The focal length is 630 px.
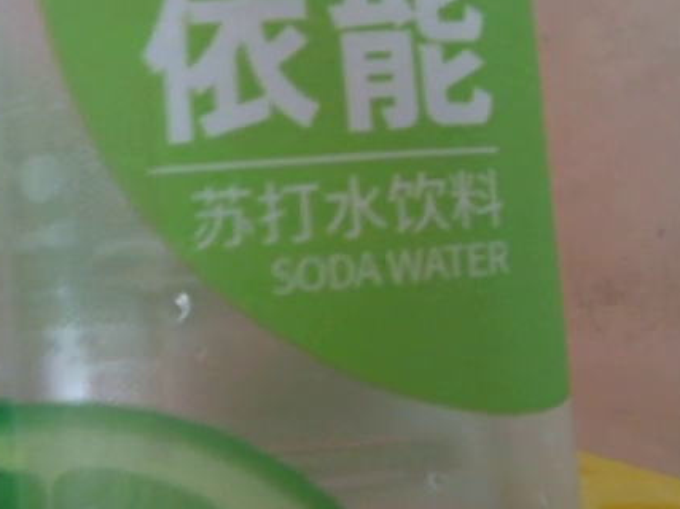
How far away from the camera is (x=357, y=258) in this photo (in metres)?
0.06

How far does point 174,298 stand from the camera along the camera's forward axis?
5.3 centimetres

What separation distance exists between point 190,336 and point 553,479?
0.124 ft

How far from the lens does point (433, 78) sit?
0.188ft

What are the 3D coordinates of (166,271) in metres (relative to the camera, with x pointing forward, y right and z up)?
(0.053, -0.015, -0.001)

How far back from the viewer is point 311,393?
55mm

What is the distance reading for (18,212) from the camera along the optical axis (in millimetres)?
52

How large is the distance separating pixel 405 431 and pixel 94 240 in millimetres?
32

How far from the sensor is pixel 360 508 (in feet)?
0.18

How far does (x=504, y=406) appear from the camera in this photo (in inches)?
2.35

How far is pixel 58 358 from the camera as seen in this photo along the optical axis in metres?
0.05

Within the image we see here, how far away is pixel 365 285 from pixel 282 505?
20 millimetres

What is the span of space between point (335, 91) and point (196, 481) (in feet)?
0.12

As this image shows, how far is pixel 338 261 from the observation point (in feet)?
0.18

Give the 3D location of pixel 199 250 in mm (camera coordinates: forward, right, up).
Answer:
(54, -12, 0)

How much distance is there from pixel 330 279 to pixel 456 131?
0.70 inches

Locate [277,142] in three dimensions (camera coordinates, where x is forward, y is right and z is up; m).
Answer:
(0.055, -0.006, 0.010)

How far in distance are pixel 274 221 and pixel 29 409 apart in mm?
27
